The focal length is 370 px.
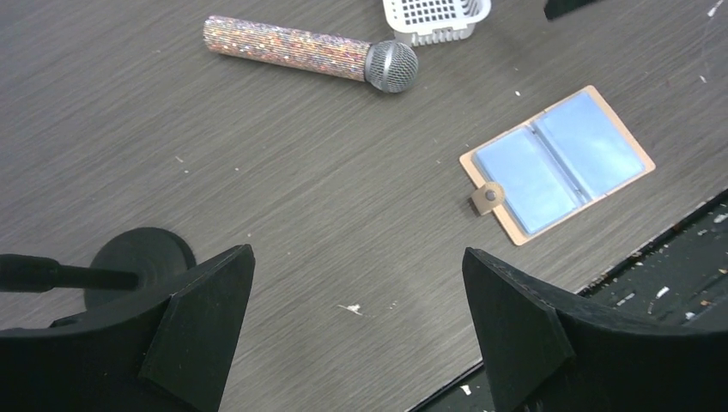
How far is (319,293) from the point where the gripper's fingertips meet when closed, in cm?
21.6

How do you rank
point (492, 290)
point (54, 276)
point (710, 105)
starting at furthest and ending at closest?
point (710, 105), point (54, 276), point (492, 290)

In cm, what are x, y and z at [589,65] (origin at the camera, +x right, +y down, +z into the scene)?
(23.8, -14.9, 38.8)

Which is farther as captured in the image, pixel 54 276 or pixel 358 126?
pixel 358 126

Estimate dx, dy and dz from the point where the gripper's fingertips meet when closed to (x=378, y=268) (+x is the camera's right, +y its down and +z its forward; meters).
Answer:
(0.017, 0.040, 0.205)

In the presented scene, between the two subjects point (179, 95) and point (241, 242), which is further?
point (179, 95)

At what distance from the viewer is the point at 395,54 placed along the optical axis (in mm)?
354

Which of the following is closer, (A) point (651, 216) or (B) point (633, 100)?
(A) point (651, 216)

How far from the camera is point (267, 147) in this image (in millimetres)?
393

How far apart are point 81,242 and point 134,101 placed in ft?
0.541

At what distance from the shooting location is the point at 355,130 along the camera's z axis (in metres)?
0.390

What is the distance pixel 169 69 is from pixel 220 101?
0.079m

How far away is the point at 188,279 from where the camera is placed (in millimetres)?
104

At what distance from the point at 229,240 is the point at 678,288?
16.57 inches

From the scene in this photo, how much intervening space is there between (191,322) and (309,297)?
0.263 meters

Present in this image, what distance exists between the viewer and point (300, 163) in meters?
0.386

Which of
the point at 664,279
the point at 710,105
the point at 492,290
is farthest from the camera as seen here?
the point at 710,105

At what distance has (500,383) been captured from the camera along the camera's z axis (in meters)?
0.110

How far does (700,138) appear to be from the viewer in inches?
14.18

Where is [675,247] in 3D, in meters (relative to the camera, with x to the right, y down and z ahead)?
(0.287, 0.037, 0.338)

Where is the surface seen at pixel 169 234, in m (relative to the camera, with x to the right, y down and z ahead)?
(-0.193, 0.028, 0.366)

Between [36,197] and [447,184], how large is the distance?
1.450 feet

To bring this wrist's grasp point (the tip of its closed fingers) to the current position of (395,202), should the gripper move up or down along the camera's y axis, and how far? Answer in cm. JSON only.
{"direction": "up", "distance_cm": 2.3}

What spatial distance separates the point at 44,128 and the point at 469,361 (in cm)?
52.2

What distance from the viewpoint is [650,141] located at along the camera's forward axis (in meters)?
0.363

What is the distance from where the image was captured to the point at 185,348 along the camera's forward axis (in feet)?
0.302

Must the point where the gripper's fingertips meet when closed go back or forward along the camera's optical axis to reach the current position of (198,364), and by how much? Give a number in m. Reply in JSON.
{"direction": "back", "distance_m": 0.050}
